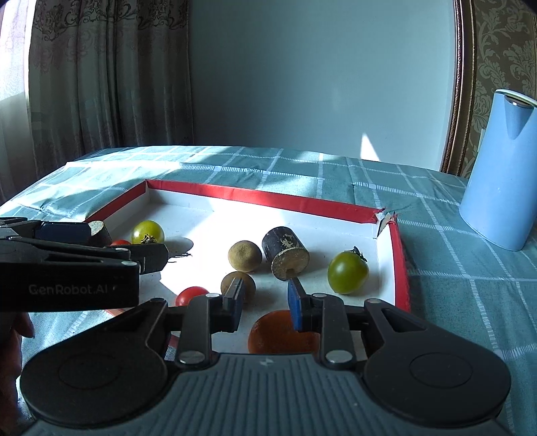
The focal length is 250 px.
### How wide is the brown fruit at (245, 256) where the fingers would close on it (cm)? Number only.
2.7

